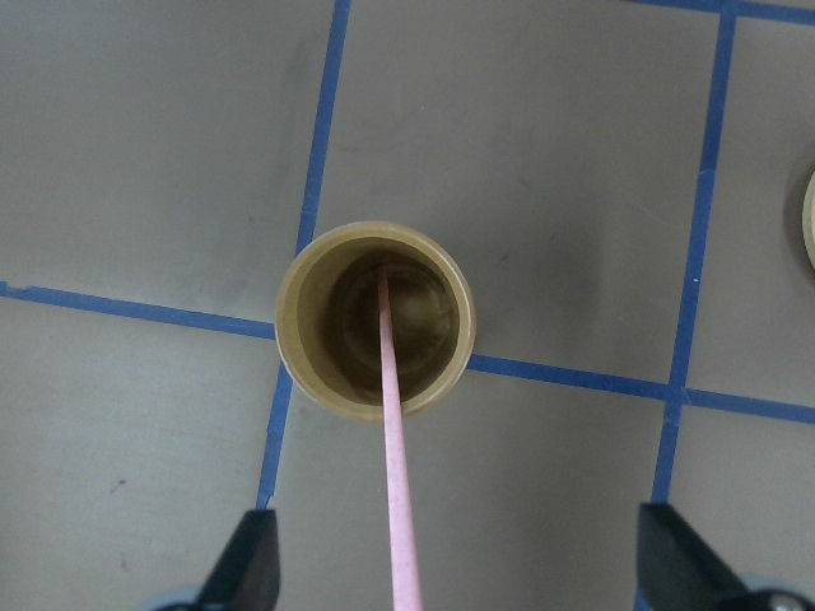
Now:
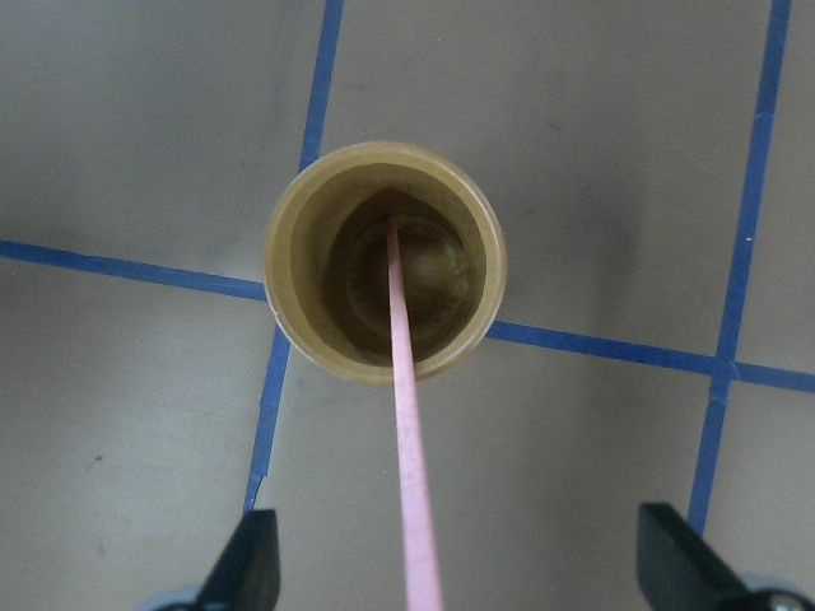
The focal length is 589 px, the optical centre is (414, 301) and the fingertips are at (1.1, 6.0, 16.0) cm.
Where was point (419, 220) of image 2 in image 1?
[406, 268]
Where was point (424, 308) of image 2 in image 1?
[412, 345]
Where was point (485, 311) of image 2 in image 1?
[459, 359]
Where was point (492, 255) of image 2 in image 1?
[463, 313]
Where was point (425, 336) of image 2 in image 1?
[414, 369]
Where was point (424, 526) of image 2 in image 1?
[407, 539]
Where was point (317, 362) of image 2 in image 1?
[320, 402]
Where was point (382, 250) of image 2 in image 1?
[374, 295]
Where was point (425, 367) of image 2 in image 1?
[410, 406]
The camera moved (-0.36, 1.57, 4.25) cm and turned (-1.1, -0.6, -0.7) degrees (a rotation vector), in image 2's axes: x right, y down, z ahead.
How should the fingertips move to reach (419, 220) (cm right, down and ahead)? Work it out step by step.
Match in image 1: (406, 268)
Lens distortion: small
Corrected for the turn = (406, 268) rotated by (1.1, 0.6, 0.7) degrees = (413, 257)
Shift in y = 257 - 220 = 37 px
Pixels from centre = 257 - 301 = -44 px
Depth = (focal length * move down - pixels from centre * move ahead) / shift = (589 * 1.57 - (-44) * 4.25) / 37 = (924.73 - (-187)) / 37 = 1111.73 / 37 = 30.0 cm
Right of the camera = (x - centre x) * depth / focal length = (419 - 414) * 30.0 / 589 = 0.3 cm
Down from the camera = (y - centre y) * depth / focal length = (220 - 301) * 30.0 / 589 = -4.1 cm
Offset = (right, down, depth) - fingertips = (0.3, -4.1, 30.0) - (1.1, 6.0, 16.0) = (-0.8, -10.1, 14.0) cm
If I closed now, would that point be between the fingertips? no
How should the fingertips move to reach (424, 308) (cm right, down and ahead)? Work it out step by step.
Match in image 1: (412, 345)
Lens distortion: small
Corrected for the turn = (412, 345) rotated by (1.1, 0.6, 0.7) degrees = (418, 334)
Shift in y = 334 - 308 = 26 px
Pixels from centre = 334 - 301 = 33 px
Depth = (focal length * move down - pixels from centre * move ahead) / shift = (589 * 1.57 - 33 * 4.25) / 26 = (924.73 - 140.25) / 26 = 784.48 / 26 = 30.2 cm
Right of the camera = (x - centre x) * depth / focal length = (424 - 414) * 30.2 / 589 = 0.5 cm
Down from the camera = (y - centre y) * depth / focal length = (308 - 301) * 30.2 / 589 = 0.4 cm
Offset = (right, down, depth) - fingertips = (0.5, 0.4, 30.2) - (1.1, 6.0, 16.0) = (-0.6, -5.6, 14.2) cm
If I closed now, would that point be between the fingertips? no
